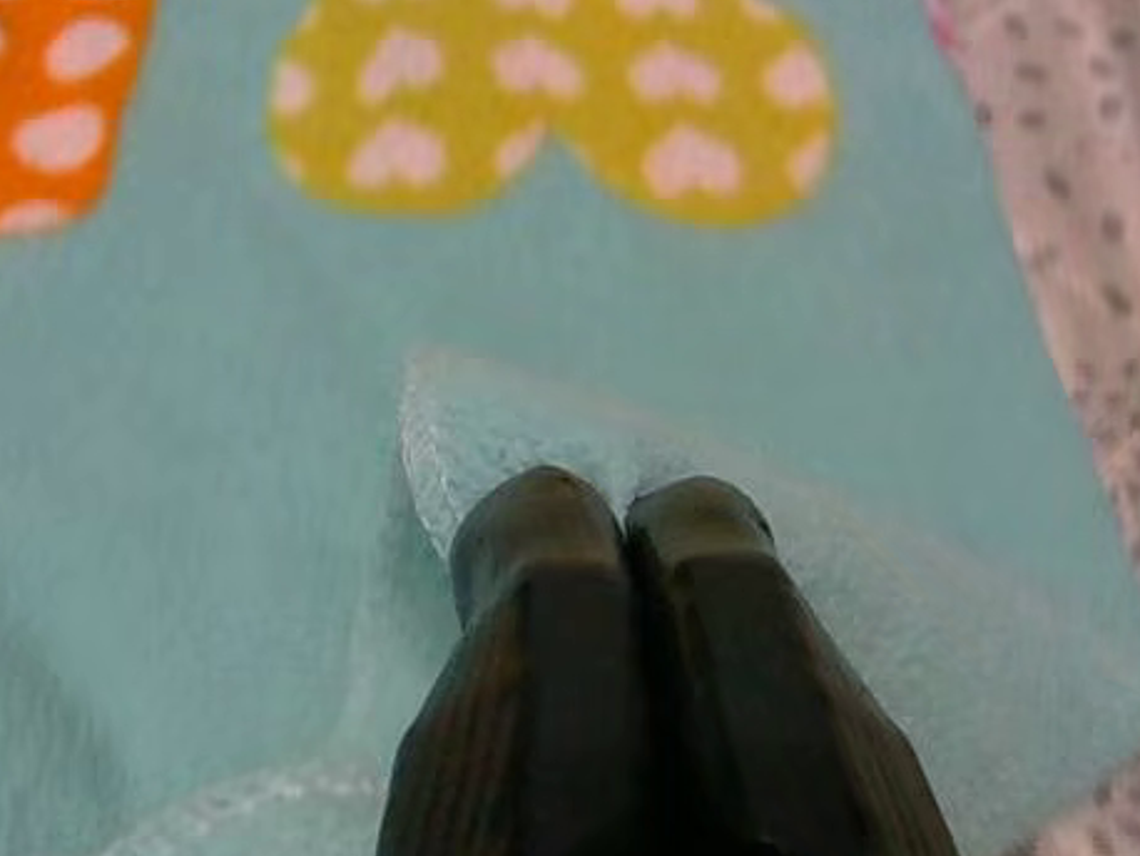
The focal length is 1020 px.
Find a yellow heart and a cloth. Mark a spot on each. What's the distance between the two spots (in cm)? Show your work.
Yellow heart: at (516, 16), depth ≈ 23.8 cm
Cloth: at (68, 479), depth ≈ 17.1 cm
Gap in the image plane ≈ 13.1 cm
Depth gap = 23.8 − 17.1 = 6.7 cm
Straight-line distance = √(gap in the image plane² + depth gap²) = √(13.1² + 6.7²) = 14.7 cm
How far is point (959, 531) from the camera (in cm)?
17.5
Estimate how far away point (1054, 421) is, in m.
0.192
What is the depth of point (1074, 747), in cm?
16.2
